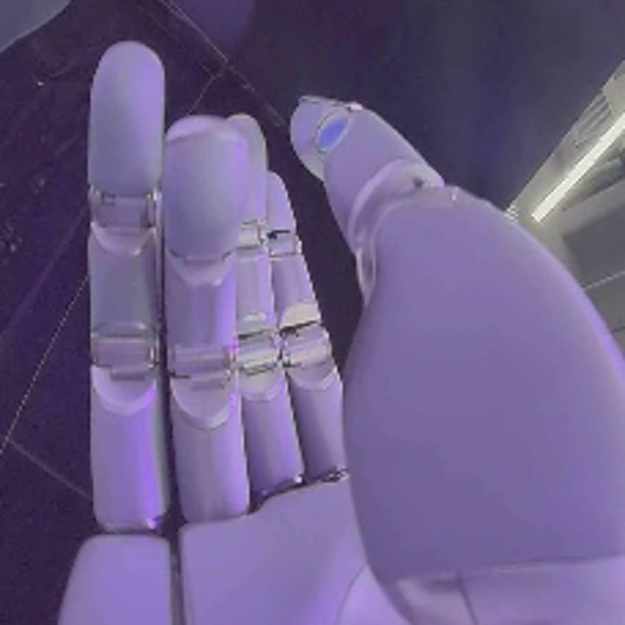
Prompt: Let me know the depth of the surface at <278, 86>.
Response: 94.4cm

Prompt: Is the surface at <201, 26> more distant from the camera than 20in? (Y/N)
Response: Y

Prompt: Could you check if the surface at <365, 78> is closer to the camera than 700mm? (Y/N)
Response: N

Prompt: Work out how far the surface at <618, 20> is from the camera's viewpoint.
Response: 79.7cm

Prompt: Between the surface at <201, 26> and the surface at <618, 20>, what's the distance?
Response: 134.5cm

